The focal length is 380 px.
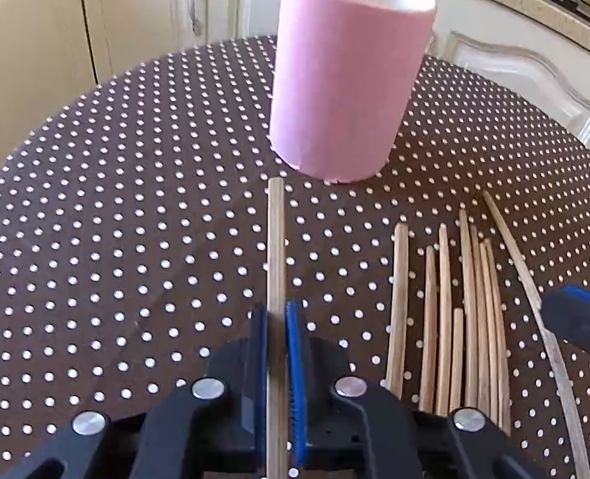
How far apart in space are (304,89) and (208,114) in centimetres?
9.1

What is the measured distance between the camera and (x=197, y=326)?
163 millimetres

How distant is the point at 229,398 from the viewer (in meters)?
0.08

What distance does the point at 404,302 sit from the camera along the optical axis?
0.18m

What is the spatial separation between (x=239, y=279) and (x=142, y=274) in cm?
4.7

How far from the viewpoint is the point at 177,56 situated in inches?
11.70

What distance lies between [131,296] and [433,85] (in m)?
0.31

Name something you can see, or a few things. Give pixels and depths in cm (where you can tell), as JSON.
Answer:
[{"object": "upright pink holder", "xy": [345, 79], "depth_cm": 17.6}, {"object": "single chopstick", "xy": [276, 248]}]

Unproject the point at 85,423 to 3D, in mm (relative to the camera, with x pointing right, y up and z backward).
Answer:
(-40, -37, -60)

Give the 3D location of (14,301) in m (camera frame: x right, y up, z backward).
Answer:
(-0.137, -0.033, -0.150)

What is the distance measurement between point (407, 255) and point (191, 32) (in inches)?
29.01

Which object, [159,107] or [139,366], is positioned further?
[159,107]

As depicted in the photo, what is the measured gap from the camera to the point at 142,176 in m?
0.21

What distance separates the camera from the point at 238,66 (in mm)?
297

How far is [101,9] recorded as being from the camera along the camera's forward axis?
2.433 ft

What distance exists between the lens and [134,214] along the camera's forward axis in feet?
0.63

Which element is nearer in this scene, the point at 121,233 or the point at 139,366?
the point at 139,366

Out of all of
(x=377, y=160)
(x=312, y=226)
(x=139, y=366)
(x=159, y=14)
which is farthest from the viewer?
(x=159, y=14)
